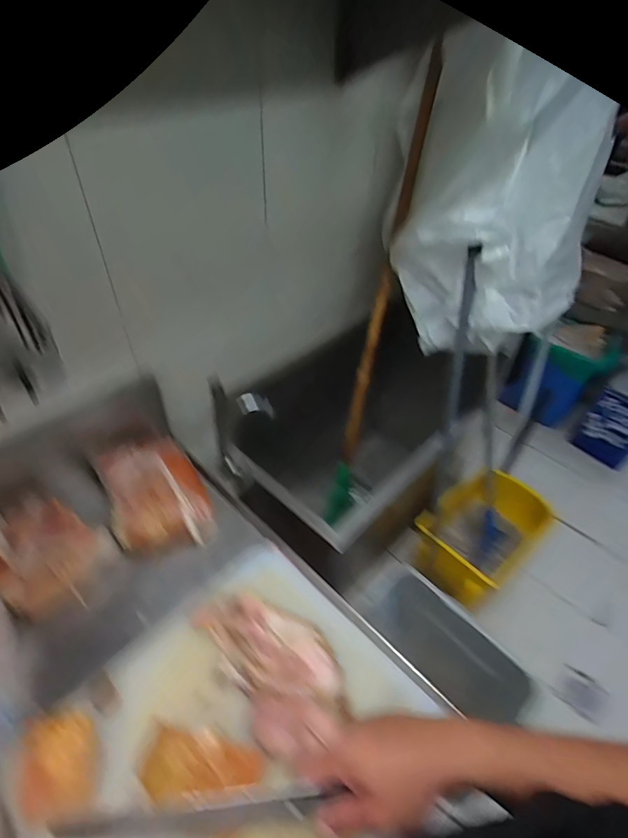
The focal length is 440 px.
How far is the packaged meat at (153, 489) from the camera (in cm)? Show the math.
Edges: (130, 442), (162, 550)
Actual span ~ 18.4 cm
Span in pixels = sqrt((162 - 130)**2 + (550 - 442)**2) = 113 px
Distance from the camera = focal length * actual span / span in pixels = 440 * 18.4 / 113 = 71.6 cm
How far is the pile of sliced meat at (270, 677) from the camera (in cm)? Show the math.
Edges: (233, 594), (316, 753)
Actual span ~ 22.4 cm
Span in pixels = sqrt((316 - 233)**2 + (753 - 594)**2) = 179 px
Distance from the camera = focal length * actual span / span in pixels = 440 * 22.4 / 179 = 55.1 cm
